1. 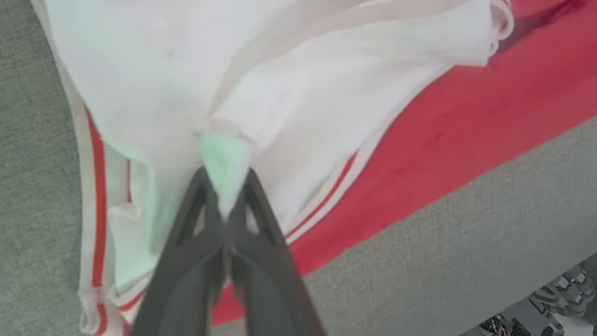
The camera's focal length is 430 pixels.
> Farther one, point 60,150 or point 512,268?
point 512,268
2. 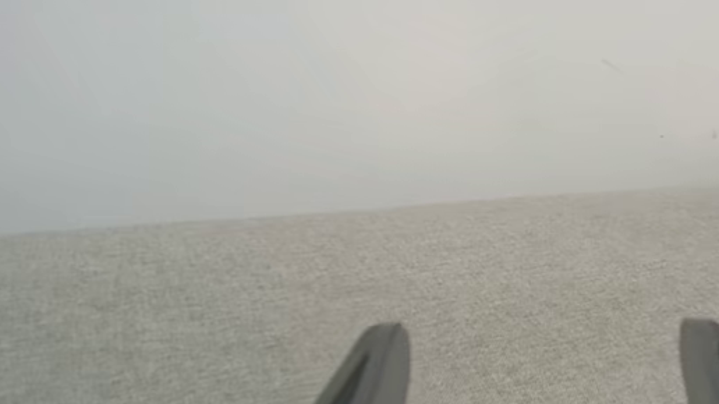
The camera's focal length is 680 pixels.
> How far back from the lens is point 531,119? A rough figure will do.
532 mm
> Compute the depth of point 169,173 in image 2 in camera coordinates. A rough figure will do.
480 mm
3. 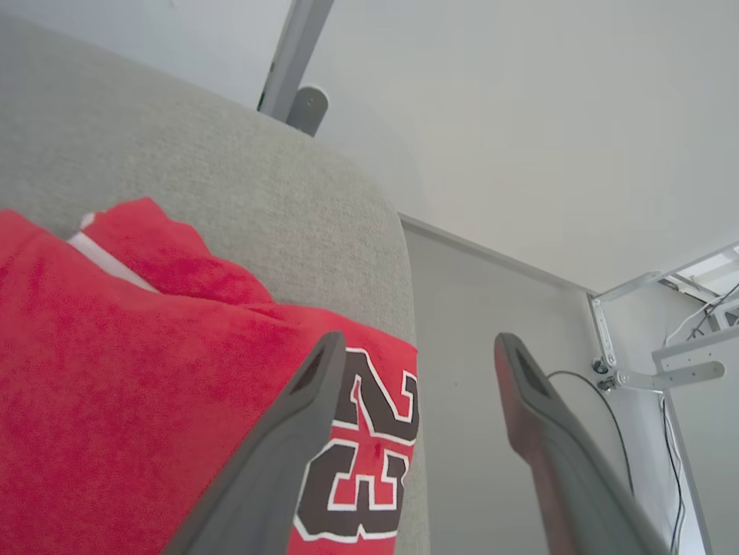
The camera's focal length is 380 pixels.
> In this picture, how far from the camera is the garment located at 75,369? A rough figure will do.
144 mm
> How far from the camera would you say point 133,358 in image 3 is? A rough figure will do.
152 mm
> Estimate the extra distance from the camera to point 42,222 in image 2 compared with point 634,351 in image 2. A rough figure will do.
255 mm
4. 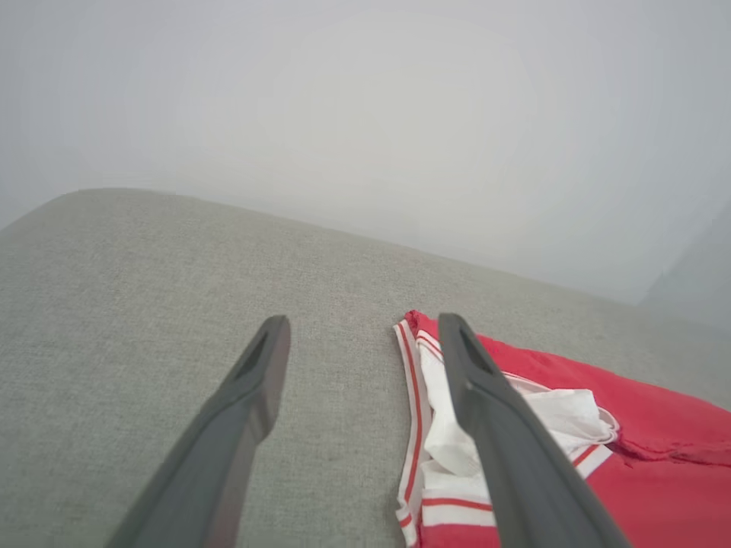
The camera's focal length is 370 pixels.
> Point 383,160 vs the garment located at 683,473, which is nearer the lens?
the garment located at 683,473
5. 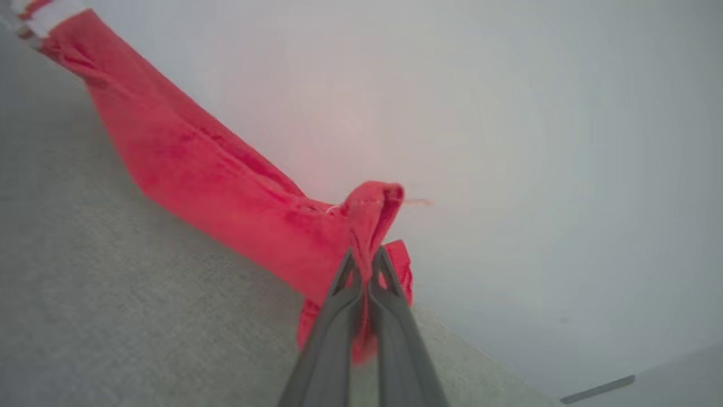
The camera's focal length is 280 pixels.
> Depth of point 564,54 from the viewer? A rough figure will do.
212 mm
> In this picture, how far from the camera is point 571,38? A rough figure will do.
206 mm
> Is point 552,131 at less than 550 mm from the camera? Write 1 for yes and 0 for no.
1
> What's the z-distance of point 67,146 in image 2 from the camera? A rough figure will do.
455 mm
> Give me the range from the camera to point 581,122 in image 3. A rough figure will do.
536 mm
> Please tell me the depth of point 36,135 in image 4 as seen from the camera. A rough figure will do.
583 mm
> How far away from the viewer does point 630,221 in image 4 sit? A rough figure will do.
683 mm
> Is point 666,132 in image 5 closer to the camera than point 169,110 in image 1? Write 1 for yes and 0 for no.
0
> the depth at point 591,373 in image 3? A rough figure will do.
903 mm
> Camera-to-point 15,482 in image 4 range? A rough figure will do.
177 mm
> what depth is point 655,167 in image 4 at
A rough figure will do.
625 mm
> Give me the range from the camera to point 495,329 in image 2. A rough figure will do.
230 mm
